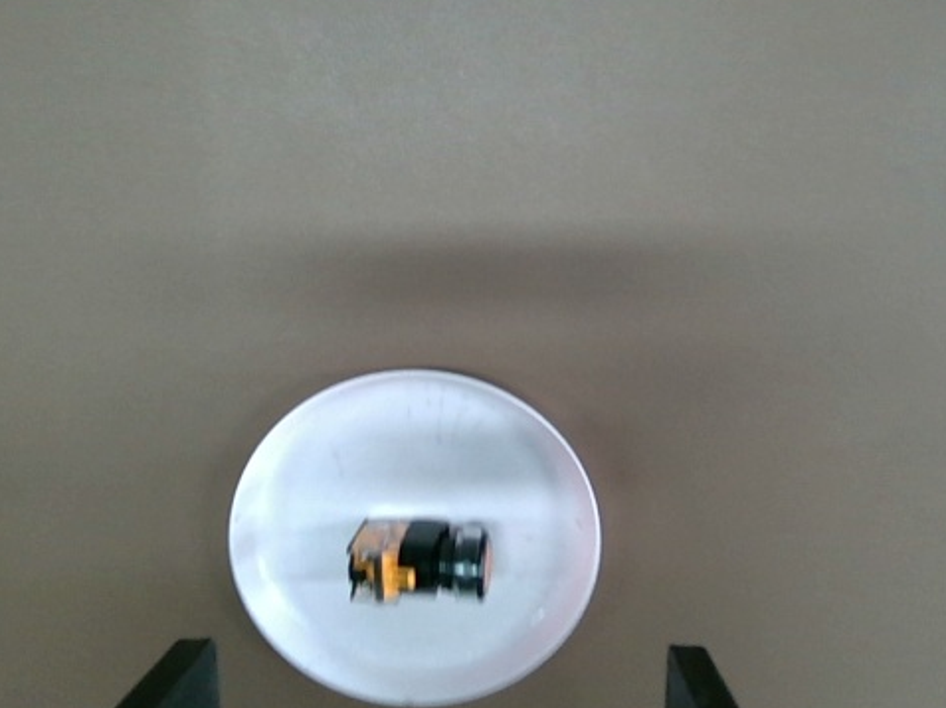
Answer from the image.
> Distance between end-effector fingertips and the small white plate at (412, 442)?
0.226 meters
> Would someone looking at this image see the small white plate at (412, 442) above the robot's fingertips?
yes
